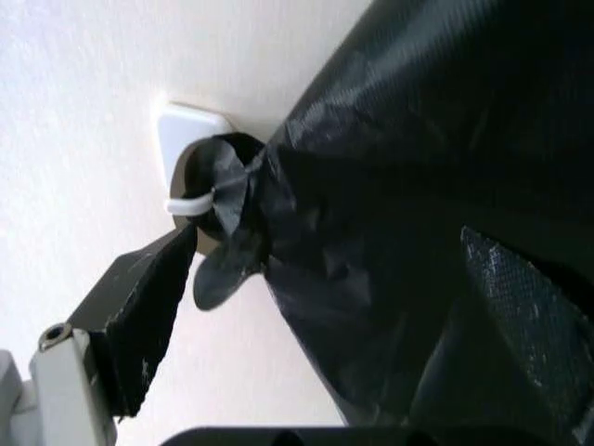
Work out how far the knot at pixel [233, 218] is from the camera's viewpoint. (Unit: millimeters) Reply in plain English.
The camera sees the knot at pixel [233, 218] at a depth of 155mm.
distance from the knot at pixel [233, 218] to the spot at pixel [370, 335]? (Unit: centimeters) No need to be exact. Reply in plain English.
Between the knot at pixel [233, 218] and the spot at pixel [370, 335], the distance is 9cm.
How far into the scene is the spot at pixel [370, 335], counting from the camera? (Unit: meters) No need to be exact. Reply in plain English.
From where the picture was taken, the spot at pixel [370, 335] is about 0.16m away.
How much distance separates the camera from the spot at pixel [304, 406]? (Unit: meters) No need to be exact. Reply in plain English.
The spot at pixel [304, 406] sits 0.29m from the camera.
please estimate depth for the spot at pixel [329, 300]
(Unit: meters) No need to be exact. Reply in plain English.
In this image, the depth of the spot at pixel [329, 300] is roughly 0.16m.
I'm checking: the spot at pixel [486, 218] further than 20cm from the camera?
No
